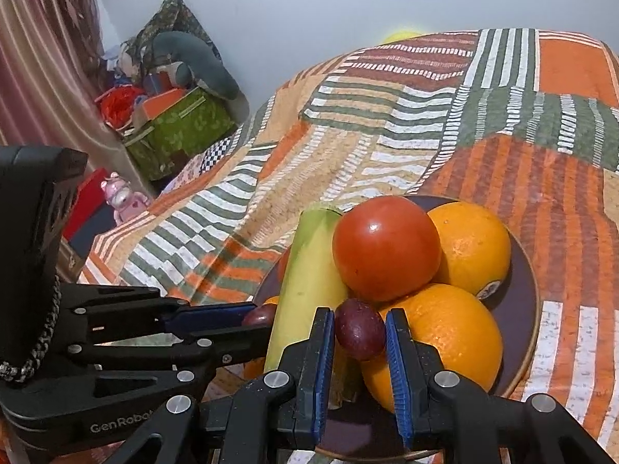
- how wide the red tomato located at <386, 243> is?
- 4.7 cm.
